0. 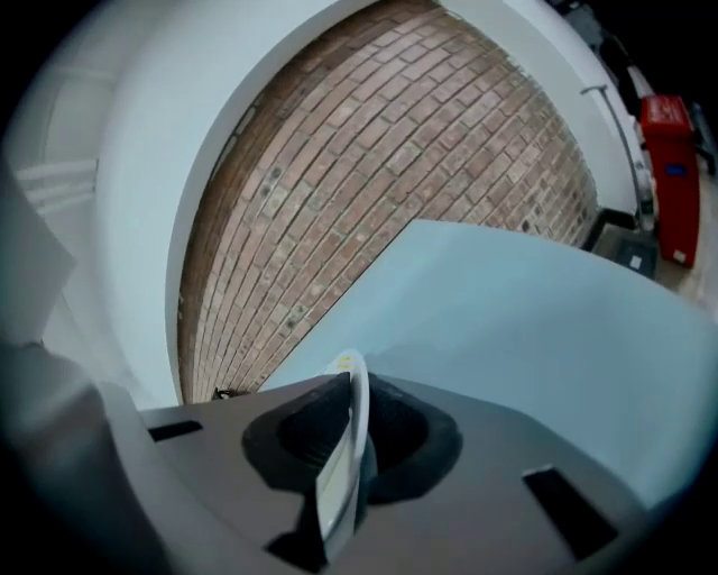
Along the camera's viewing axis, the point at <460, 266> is 171 mm out.
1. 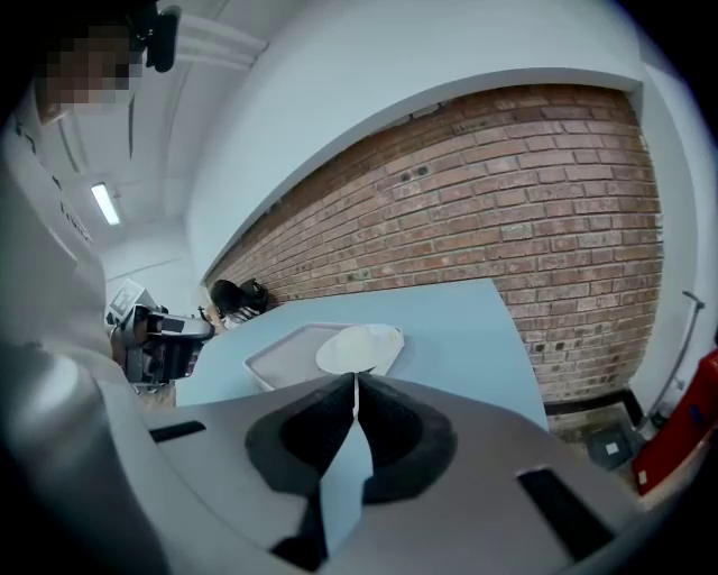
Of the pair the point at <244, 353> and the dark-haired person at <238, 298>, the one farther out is the dark-haired person at <238, 298>.
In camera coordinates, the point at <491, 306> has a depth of 349 mm.
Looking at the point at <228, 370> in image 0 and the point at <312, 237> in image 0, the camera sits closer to the point at <312, 237> in image 0.
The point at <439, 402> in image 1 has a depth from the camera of 67 mm.
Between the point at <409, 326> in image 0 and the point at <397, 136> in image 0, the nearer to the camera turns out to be the point at <409, 326> in image 0.
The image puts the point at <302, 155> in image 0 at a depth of 439 mm.
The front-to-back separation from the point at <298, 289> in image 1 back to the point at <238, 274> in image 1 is 573 mm.
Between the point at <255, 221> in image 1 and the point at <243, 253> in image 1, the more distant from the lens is the point at <243, 253> in image 1.
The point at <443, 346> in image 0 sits 125 mm from the camera.
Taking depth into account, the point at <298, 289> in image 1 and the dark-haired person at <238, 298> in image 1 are 463 mm apart.
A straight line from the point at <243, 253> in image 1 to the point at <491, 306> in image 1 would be 1948 mm long.
